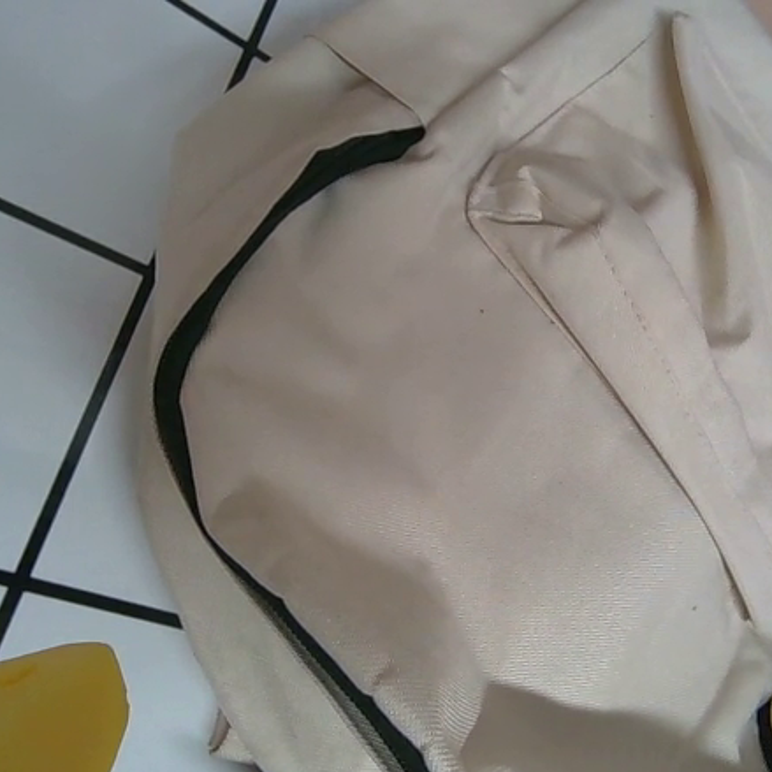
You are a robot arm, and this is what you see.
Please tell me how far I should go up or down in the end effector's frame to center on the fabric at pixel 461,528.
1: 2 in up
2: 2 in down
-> 2: 2 in down
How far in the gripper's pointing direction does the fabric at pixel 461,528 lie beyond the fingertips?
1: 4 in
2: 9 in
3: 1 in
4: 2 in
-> 1: 4 in
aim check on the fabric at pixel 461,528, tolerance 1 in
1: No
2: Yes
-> 1: No
